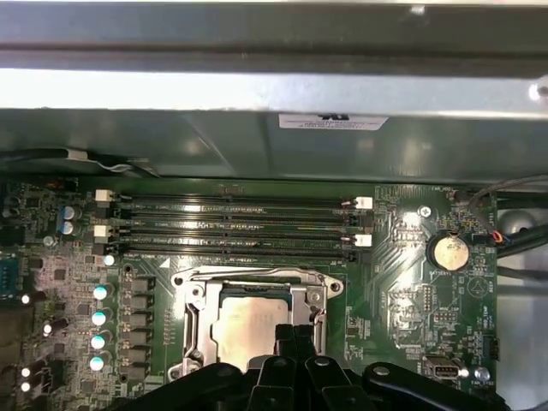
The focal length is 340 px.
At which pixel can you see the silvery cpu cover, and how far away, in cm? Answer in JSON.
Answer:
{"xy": [193, 318], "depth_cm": 19.9}

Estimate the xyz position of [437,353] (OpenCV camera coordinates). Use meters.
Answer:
(0.098, 0.085, 0.199)

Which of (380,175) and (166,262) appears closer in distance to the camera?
(380,175)

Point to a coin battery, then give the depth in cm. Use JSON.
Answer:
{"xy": [448, 252], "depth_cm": 19.6}

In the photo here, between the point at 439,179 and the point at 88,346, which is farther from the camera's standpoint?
the point at 88,346

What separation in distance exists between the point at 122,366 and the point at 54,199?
0.112 meters

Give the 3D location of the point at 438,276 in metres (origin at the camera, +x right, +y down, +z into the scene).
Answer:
(0.099, 0.040, 0.201)

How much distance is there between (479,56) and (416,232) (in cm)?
16.0

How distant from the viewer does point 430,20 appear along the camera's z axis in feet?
0.184

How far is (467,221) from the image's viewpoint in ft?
0.663

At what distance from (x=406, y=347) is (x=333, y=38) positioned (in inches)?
7.62

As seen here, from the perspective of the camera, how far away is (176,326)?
0.668ft

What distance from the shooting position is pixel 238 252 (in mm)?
203

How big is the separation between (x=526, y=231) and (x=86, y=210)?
27.4cm

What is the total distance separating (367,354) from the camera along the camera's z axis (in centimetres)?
20.0

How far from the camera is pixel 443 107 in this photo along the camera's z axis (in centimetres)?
5.7

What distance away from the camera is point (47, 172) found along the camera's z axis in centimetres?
20.1

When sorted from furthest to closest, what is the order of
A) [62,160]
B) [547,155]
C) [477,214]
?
1. [477,214]
2. [62,160]
3. [547,155]

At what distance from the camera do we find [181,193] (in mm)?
207
